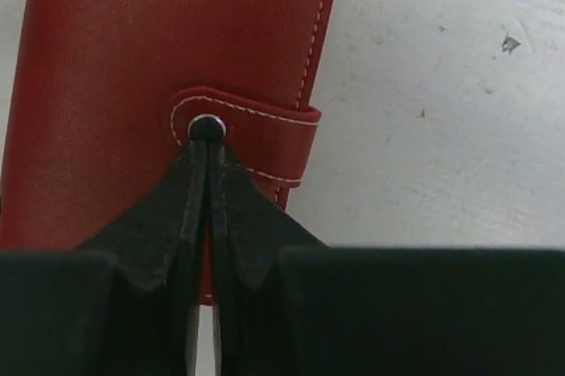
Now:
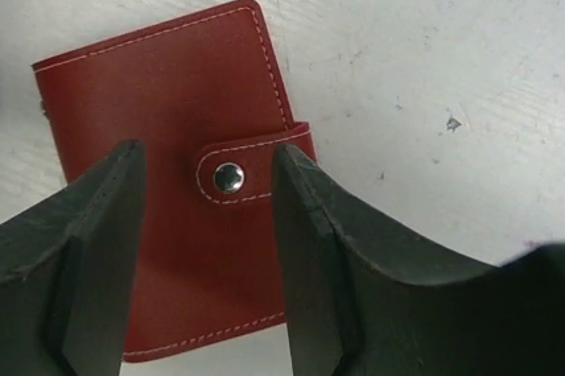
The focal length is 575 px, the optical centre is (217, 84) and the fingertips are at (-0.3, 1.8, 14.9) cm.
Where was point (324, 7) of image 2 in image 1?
out of view
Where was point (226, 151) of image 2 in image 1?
[219, 102]
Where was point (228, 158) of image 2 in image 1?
[216, 110]
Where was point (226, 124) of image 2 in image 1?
[234, 71]
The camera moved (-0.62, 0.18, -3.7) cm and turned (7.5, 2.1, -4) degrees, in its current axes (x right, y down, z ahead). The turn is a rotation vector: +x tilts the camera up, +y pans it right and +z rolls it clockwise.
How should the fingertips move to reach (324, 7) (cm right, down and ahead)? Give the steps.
Match in image 1: out of view, so can't triangulate
Depth by eye ~ 19.9 cm
Right of the camera = (x - centre x) * depth / focal length = (324 - 217) * 19.9 / 575 = 3.7 cm
Down from the camera = (y - centre y) * depth / focal length = (7 - 84) * 19.9 / 575 = -2.7 cm
From the fingertips = (right, down, depth) - fingertips = (3.7, -2.7, 19.9) - (-0.3, 1.8, 14.9) = (4.0, -4.5, 5.0) cm
Between the fingers? no
